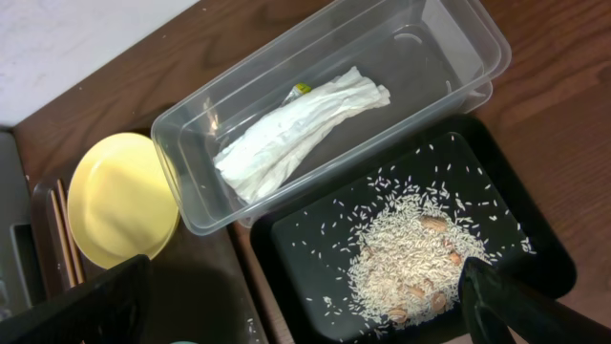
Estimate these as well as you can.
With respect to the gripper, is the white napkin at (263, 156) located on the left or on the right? Left
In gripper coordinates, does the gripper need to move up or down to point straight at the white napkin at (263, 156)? Down
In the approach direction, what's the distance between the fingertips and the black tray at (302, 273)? ~21.0 cm
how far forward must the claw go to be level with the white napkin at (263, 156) ~25.2 cm
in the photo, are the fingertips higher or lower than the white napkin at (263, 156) Lower
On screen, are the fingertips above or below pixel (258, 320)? Above
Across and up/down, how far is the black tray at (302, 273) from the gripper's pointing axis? Left by 0.2 cm / down by 19.1 cm
